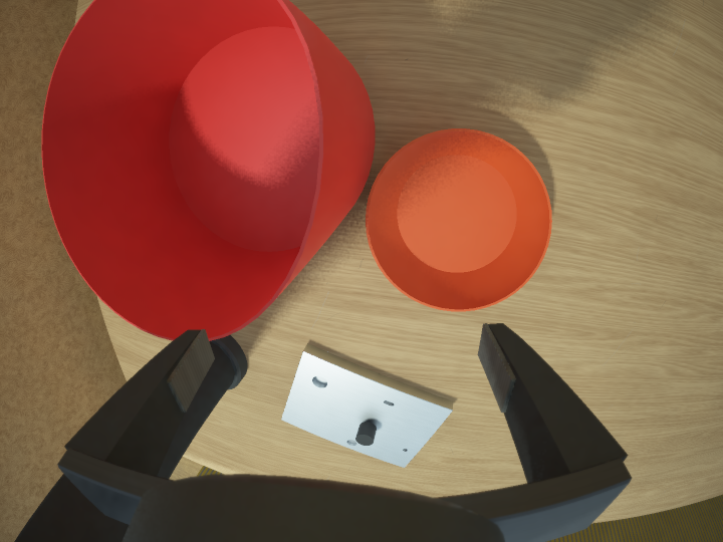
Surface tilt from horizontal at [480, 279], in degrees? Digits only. 56
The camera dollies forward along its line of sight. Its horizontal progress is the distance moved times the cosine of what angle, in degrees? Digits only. 64
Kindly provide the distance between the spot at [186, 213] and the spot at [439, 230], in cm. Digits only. 24
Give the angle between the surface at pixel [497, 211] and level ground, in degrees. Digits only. 0
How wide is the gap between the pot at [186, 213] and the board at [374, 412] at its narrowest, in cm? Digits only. 10
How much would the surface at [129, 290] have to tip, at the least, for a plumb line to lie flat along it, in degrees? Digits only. 1
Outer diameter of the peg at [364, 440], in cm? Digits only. 2
